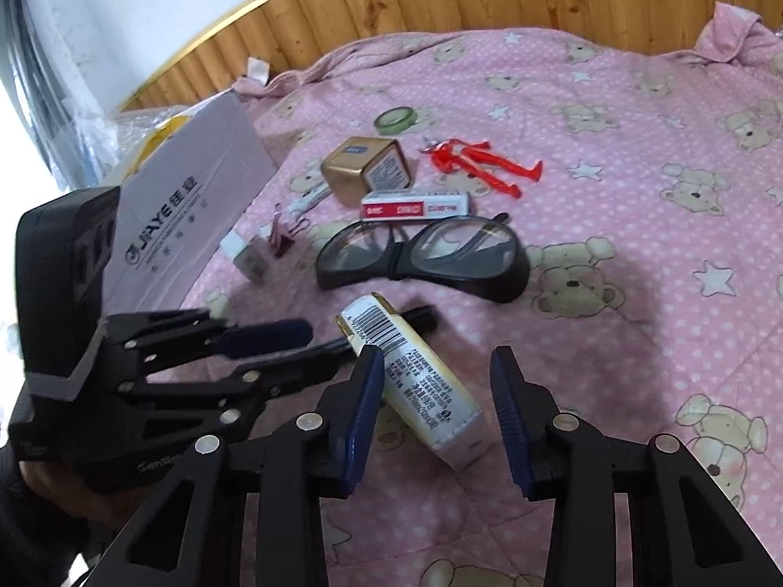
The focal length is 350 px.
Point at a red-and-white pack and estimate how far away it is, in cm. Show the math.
Position in the image: (414, 205)
Edge pixels: (361, 204), (468, 204)
Size in the image = 468 - 361 = 107 px
Real size ≈ 7.0 cm
Depth = focal length · real size / size in the image = 350 · 7.0 / 107 = 22.9 cm
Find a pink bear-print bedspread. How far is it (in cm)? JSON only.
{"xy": [703, 225], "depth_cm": 18.1}
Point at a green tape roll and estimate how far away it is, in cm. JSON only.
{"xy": [395, 120], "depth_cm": 36.7}
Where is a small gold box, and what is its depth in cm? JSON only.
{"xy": [360, 166], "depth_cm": 24.3}
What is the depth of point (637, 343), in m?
0.153
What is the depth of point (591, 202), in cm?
22.2
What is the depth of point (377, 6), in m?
0.441
